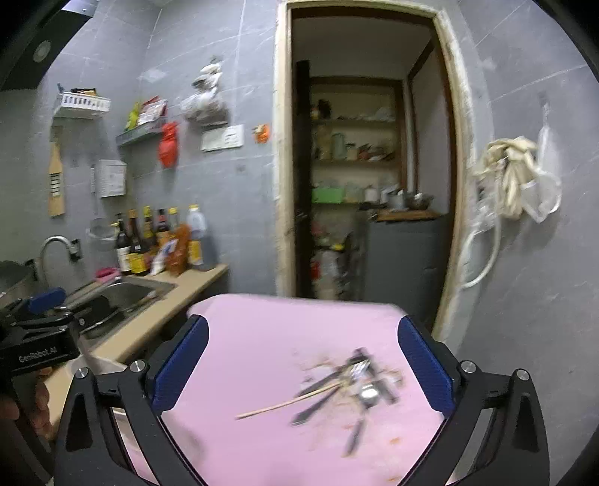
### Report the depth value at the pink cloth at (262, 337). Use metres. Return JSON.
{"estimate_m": 0.473}

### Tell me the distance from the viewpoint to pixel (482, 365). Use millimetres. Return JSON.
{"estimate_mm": 622}

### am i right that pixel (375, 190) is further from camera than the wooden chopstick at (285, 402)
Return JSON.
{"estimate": true}

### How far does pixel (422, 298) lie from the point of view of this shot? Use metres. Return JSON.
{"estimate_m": 1.222}

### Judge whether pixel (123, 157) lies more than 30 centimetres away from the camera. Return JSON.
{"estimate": true}

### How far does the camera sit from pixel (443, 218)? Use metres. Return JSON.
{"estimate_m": 1.091}

